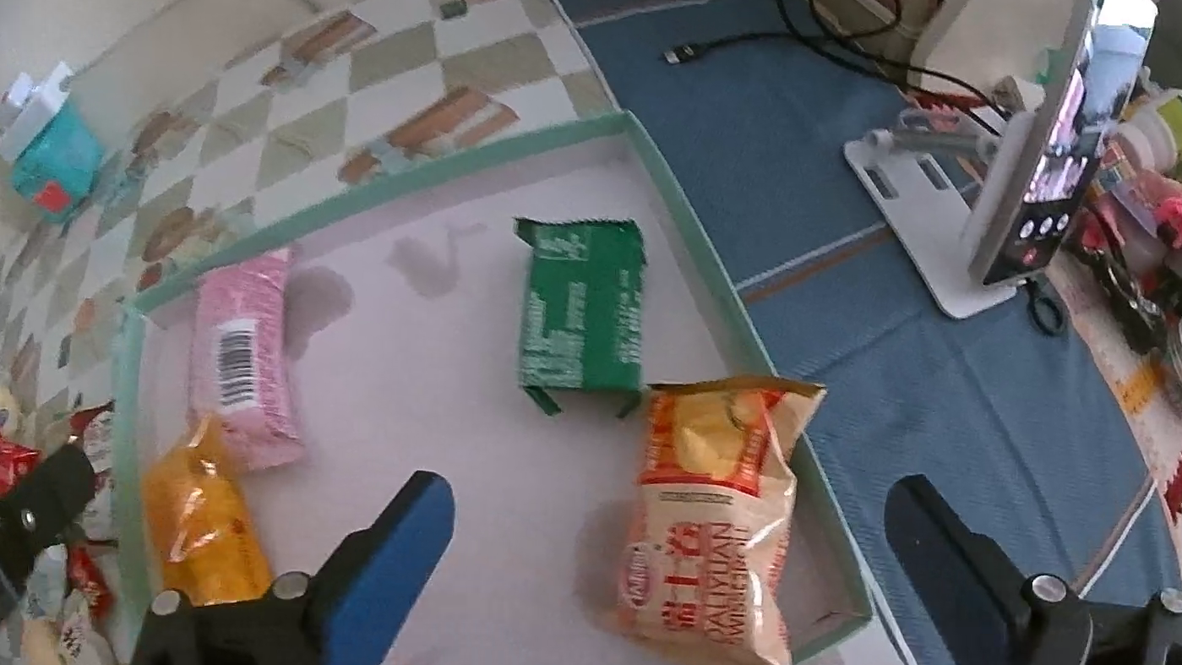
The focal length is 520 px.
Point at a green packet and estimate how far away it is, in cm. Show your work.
Position in the image: (582, 297)
Edge pixels: (523, 316), (640, 317)
Size in pixels = √((640 - 523)² + (317 - 316)²) = 117 px
True size ≈ 4.2 cm
Distance = focal length × true size / size in pixels = 520 × 4.2 / 117 = 18.7 cm
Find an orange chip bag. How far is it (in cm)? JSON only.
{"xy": [705, 553], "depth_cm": 13.2}
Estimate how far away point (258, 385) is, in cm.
15.3
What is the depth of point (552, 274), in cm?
18.6
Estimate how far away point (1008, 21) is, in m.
0.259
